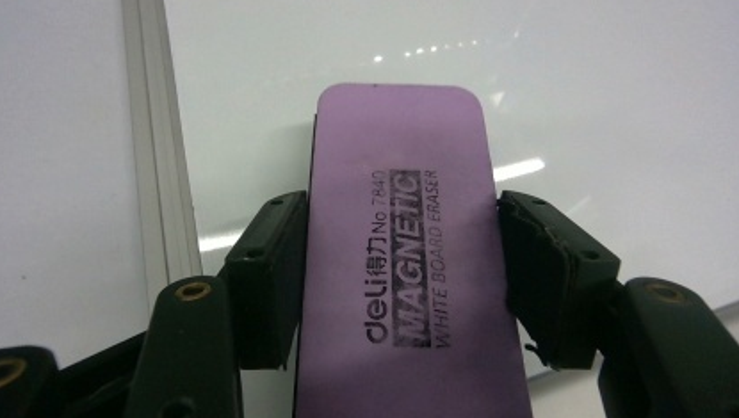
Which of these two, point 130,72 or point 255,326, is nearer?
point 255,326

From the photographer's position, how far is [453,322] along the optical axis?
8.1 centimetres

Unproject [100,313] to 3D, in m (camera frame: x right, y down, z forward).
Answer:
(-0.091, 0.035, 0.128)

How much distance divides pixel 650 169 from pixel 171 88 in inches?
7.76

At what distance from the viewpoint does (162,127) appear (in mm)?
150

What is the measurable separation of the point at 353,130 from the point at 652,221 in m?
0.122

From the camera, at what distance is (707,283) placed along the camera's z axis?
137 mm

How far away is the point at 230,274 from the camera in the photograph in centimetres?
6.8

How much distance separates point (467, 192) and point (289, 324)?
2.01 inches

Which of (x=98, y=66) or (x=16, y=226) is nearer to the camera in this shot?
(x=16, y=226)

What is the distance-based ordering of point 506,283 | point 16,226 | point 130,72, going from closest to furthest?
point 506,283 → point 16,226 → point 130,72

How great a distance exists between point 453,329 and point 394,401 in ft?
0.060

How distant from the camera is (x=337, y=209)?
9.1 cm

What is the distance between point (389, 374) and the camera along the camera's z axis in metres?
0.076

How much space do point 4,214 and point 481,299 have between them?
0.171 meters

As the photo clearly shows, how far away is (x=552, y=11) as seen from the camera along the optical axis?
18.5cm

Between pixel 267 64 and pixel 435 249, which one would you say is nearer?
pixel 435 249

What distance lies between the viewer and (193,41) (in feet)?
0.560

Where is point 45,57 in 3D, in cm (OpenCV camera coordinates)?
(-14.5, -6.8, 17.1)

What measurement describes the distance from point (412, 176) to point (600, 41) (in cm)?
14.6

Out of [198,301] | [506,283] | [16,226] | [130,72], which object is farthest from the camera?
[130,72]

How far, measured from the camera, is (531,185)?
14.9 cm

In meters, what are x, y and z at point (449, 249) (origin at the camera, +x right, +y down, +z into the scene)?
(0.018, 0.009, 0.088)
